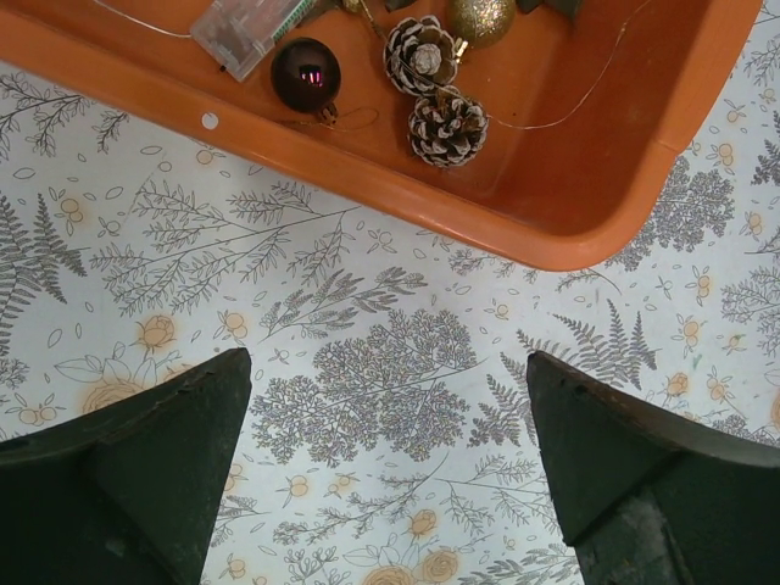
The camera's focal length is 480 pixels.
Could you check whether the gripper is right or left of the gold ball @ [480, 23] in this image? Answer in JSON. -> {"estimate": "left"}
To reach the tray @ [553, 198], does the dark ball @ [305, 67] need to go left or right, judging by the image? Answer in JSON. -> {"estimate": "right"}
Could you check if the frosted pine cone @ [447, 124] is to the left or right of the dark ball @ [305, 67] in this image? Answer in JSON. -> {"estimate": "right"}
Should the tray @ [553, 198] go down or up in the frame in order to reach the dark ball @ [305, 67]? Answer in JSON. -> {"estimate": "up"}
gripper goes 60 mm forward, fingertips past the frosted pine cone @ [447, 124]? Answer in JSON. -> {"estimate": false}
